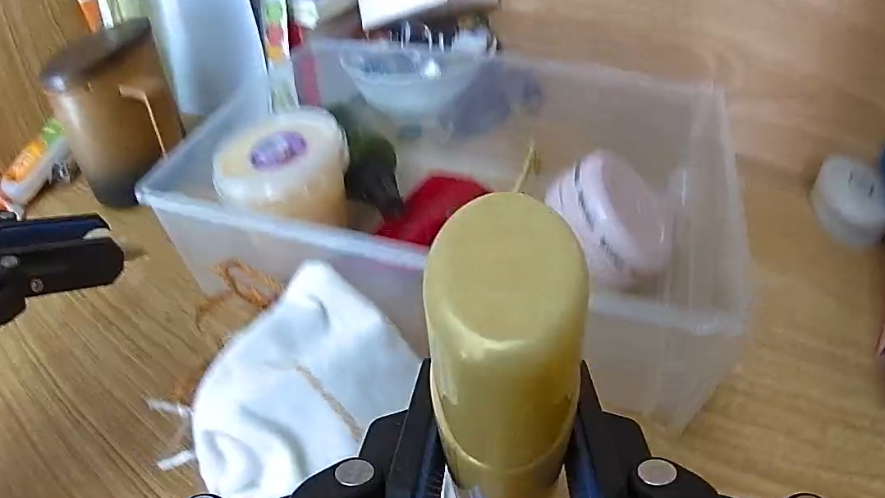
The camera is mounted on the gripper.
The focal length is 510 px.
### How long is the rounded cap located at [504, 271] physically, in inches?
1.8 inches

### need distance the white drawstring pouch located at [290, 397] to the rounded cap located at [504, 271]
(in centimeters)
10.9 centimeters

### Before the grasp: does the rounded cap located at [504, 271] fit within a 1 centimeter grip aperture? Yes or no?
no

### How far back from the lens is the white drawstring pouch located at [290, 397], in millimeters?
148 millimeters

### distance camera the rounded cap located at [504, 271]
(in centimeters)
7.4 centimeters

